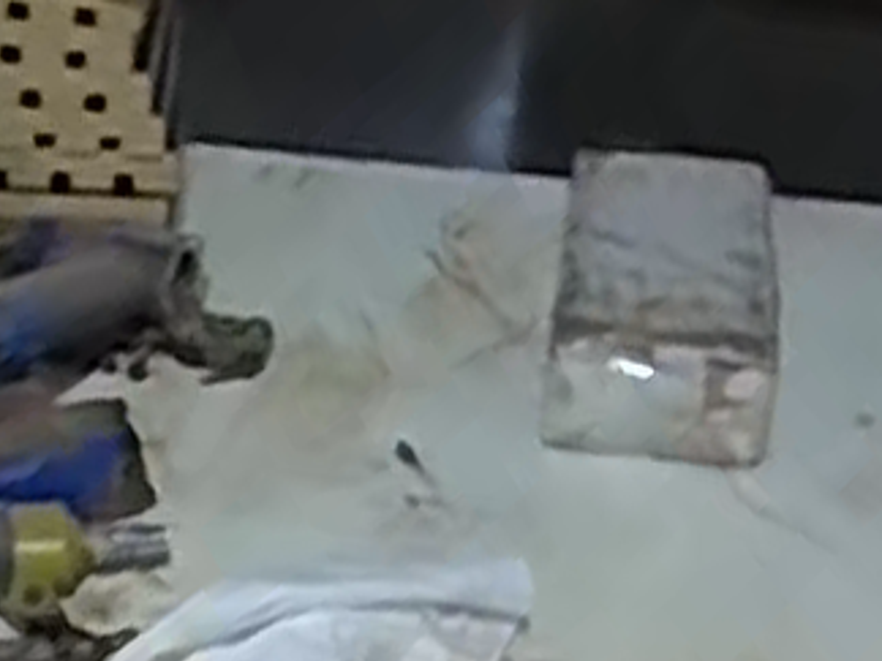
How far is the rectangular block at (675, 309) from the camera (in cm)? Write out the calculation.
Edges: (659, 151), (659, 460)
Physical size: about 15.3 cm
Apparent size = 460 - 151 = 309 px
Focal length: about 1890 px
Depth = focal length * physical size / apparent size = 1890 * 15.3 / 309 = 93.6 cm
